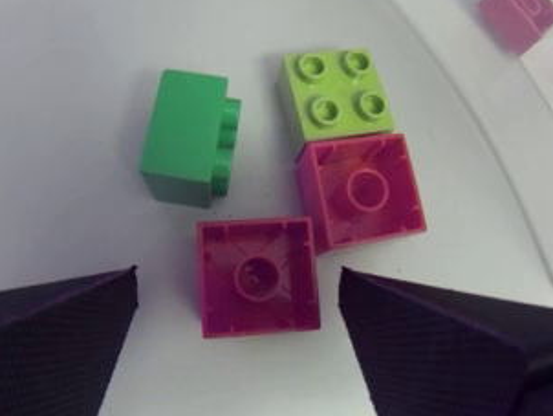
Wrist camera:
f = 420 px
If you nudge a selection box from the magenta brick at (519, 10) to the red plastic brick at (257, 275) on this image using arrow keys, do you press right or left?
left

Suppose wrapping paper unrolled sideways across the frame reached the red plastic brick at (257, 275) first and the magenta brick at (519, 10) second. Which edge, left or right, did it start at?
left

